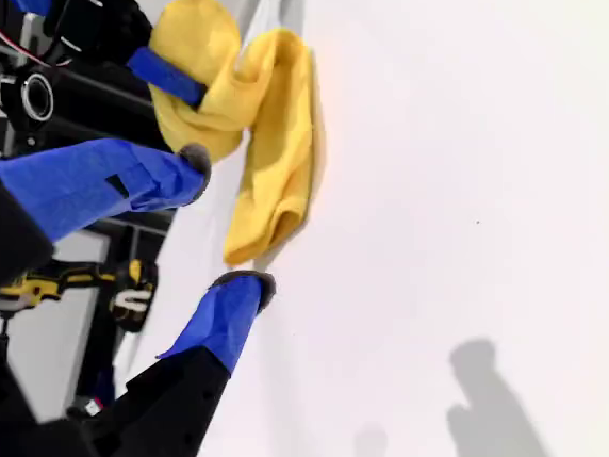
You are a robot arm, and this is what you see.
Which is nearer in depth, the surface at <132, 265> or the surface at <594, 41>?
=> Looks like the surface at <594, 41>.
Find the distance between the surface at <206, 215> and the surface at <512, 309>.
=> Just about 47.5 centimeters.
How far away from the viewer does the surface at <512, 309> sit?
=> Roughly 15.6 centimeters from the viewpoint.
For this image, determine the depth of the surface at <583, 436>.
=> It's 12.8 centimeters away.
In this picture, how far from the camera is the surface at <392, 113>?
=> Approximately 24.9 centimeters.
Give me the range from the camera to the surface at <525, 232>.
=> Approximately 15.9 centimeters.
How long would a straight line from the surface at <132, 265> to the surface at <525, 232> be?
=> approx 70.1 centimeters
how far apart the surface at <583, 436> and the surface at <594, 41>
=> It's about 11.9 centimeters.
